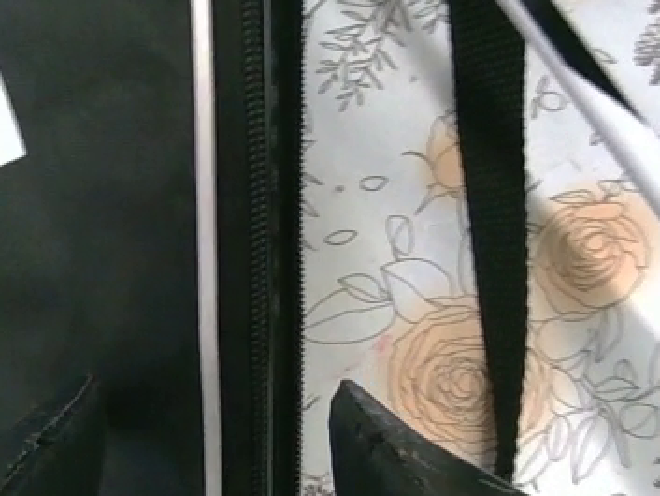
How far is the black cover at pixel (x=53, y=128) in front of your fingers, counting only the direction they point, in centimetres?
3.9 centimetres
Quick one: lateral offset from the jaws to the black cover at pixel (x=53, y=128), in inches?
Left 1.3 inches
